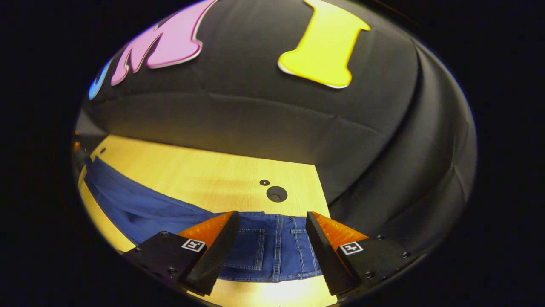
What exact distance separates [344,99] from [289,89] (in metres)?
0.133

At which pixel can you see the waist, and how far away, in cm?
(272, 247), 20.1 cm

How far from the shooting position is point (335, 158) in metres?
0.415

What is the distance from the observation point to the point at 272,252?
0.192 meters

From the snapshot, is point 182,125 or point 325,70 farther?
point 182,125

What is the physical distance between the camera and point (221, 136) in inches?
13.58

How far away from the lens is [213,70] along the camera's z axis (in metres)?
0.202

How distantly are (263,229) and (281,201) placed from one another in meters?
0.096

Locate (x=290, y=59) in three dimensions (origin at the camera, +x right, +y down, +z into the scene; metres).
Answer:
(0.031, -0.203, 0.191)

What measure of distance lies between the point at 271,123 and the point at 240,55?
191 mm

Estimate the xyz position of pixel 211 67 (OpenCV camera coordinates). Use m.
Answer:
(-0.123, -0.202, 0.196)

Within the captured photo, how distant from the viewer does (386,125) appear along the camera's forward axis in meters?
0.302

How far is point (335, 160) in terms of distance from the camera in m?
0.420

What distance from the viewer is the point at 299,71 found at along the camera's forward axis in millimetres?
209

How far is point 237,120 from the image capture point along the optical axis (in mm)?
306

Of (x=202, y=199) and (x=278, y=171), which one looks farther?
(x=278, y=171)

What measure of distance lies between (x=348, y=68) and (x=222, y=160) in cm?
42.1
